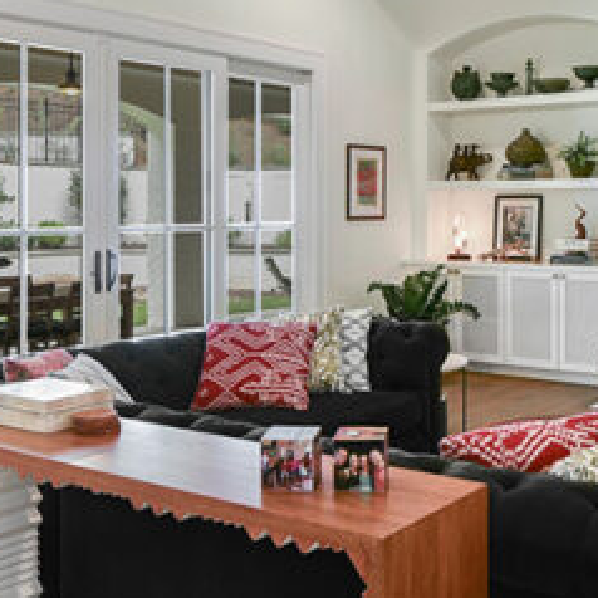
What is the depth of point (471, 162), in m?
7.336
